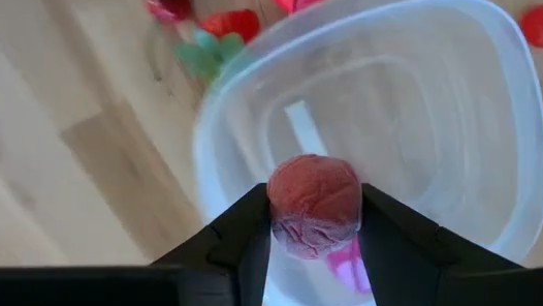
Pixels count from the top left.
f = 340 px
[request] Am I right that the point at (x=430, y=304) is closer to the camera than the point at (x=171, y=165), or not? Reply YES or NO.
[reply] YES
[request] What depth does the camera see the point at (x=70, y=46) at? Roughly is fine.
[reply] 15 cm
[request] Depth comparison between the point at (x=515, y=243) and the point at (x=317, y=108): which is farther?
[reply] the point at (x=515, y=243)
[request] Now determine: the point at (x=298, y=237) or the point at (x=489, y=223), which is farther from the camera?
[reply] the point at (x=489, y=223)
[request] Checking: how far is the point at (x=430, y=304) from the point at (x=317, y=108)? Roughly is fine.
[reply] 12 cm
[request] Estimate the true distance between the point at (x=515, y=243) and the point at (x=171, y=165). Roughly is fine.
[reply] 21 cm
